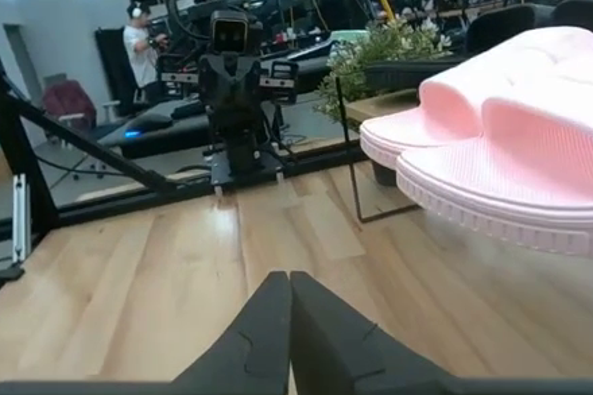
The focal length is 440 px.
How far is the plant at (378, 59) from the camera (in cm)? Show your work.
Actual span ≈ 16.8 cm
Opposite edges: (319, 94), (435, 26)
Span in the image = √((435 − 319)² + (94 − 26)²) = 134 px
Distance = focal length × actual span ÷ span in the image = 440 × 16.8 ÷ 134 = 55.2 cm
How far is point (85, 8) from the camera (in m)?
4.87
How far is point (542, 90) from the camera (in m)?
0.18
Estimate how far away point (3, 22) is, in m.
4.89
